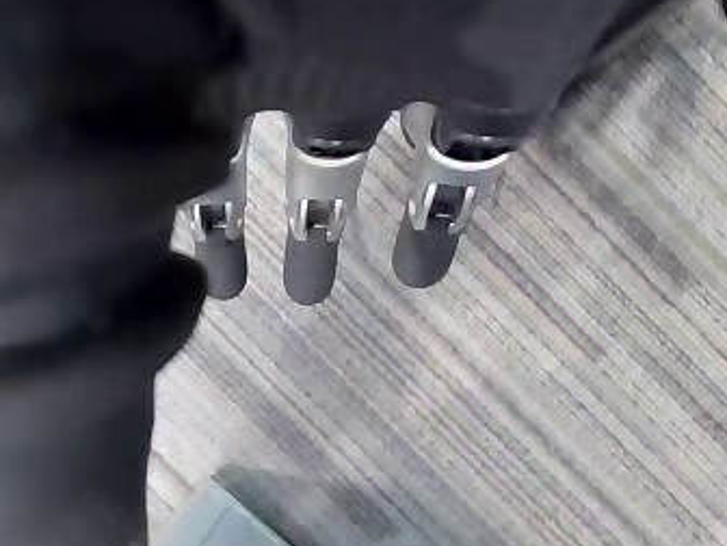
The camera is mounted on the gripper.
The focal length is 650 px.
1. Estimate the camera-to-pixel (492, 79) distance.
7.1 centimeters
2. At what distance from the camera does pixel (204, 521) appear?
48.4 centimeters
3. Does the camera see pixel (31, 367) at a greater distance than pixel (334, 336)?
No
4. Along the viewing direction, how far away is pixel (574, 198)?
46.3 centimeters
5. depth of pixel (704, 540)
50.0 centimeters
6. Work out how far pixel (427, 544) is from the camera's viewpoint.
53.5 centimeters
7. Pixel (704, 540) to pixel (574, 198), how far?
26.8 centimeters
